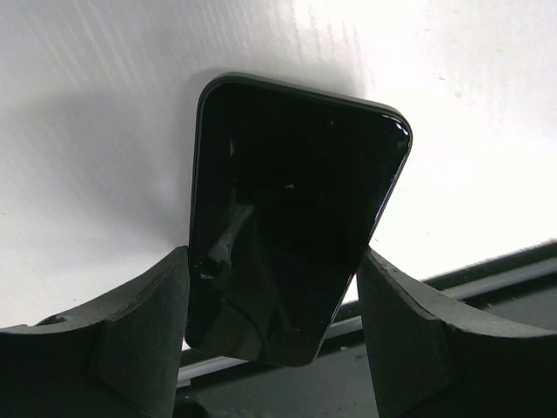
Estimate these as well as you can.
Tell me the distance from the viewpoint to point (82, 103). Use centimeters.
Close to 11.5 centimeters.
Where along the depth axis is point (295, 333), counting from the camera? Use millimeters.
157 millimeters from the camera.
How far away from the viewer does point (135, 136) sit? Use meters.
Approximately 0.124 meters.
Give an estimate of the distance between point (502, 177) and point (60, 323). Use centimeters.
My estimate is 17.8 centimeters.
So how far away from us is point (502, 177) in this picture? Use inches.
Roughly 6.2 inches from the viewpoint.
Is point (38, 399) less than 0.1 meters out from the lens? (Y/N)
Y
